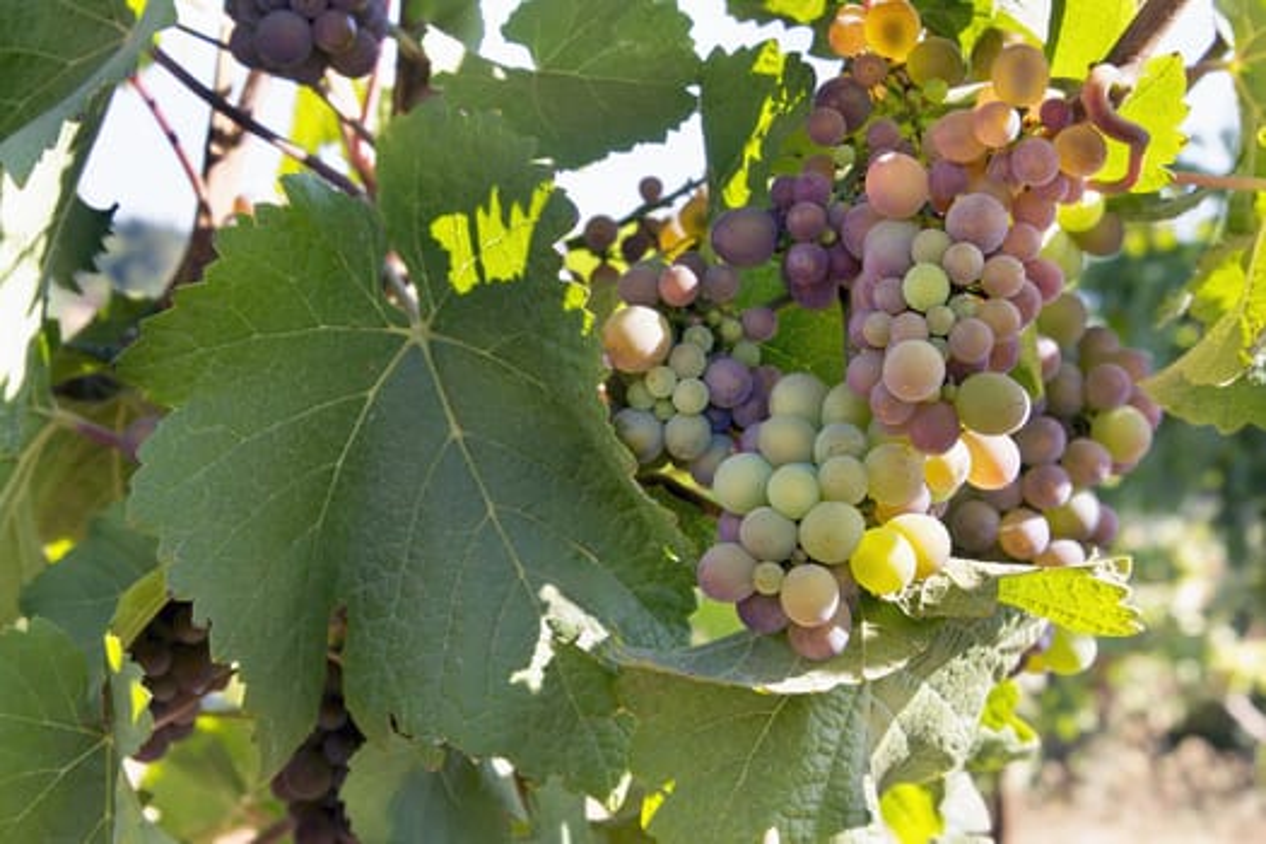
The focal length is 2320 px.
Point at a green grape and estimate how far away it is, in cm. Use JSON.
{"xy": [992, 403], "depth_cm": 41.8}
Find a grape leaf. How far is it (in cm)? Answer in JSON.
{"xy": [408, 459], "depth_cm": 47.8}
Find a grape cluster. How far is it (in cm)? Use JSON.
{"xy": [821, 517], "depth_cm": 42.0}
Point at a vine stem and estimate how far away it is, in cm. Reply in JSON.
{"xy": [256, 126], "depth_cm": 53.8}
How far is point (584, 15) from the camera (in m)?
0.515
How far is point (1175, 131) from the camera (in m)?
0.449
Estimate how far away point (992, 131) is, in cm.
42.9
